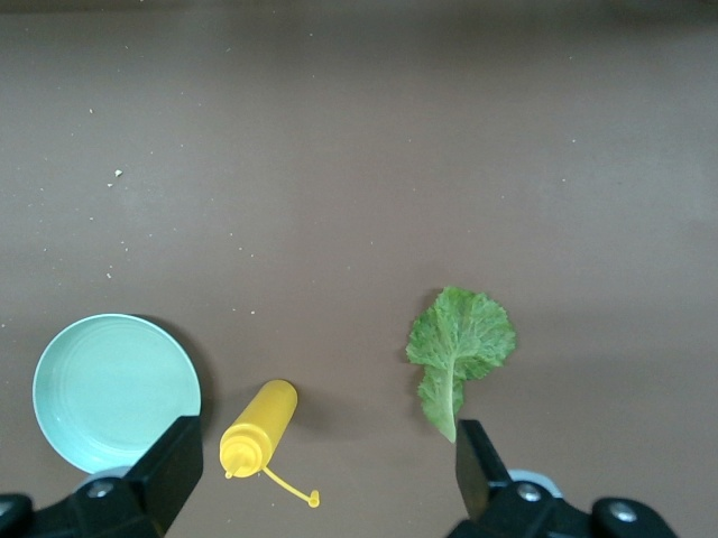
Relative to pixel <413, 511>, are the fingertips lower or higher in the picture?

higher

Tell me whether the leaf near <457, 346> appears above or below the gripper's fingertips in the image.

above

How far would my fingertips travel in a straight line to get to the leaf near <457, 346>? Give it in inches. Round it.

around 14 in

